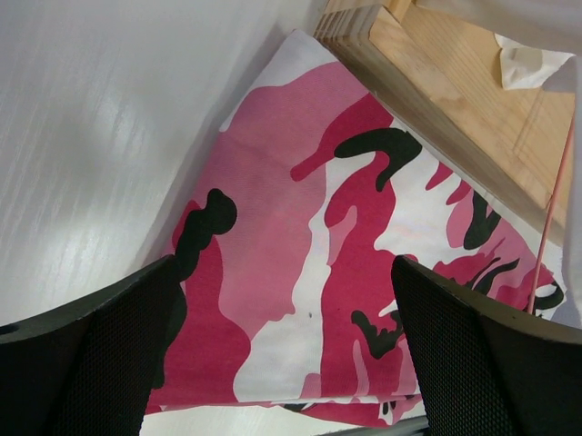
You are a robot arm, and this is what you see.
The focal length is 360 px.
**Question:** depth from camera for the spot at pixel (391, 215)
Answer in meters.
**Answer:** roughly 0.251 m

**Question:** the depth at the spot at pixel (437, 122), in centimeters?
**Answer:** roughly 23.7 cm

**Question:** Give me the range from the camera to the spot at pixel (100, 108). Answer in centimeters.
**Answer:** roughly 16.1 cm

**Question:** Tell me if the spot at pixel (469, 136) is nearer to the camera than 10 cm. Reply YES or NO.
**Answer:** NO

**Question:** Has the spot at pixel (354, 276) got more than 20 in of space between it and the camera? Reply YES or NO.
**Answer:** NO

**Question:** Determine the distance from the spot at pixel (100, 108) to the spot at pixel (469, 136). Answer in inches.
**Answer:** roughly 8.7 in

